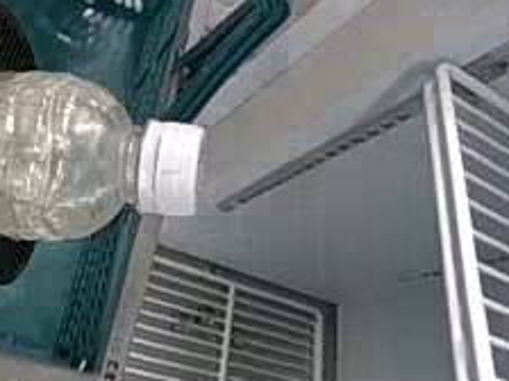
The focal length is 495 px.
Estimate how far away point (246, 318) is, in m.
0.692
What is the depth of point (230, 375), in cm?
65.9
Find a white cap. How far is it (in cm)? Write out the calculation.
Position in the image: (173, 168)
Edges: (163, 214), (174, 122)
Apparent span = sqrt((174 - 163)^2 + (214 - 122)^2) = 93 px
Physical span: about 2.8 cm
Depth = focal length * physical span / apparent span = 495 * 2.8 / 93 = 14.9 cm
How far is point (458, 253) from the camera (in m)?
0.232
